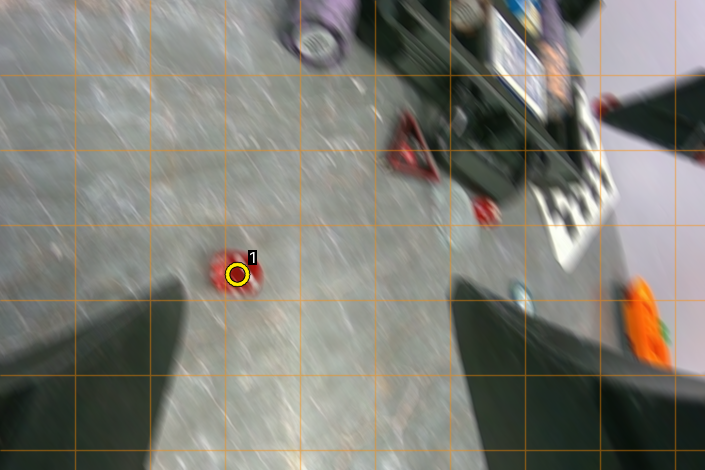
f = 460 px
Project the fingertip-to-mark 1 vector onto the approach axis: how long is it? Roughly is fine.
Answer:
5 cm
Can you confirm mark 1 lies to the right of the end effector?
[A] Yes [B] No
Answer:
[B] No
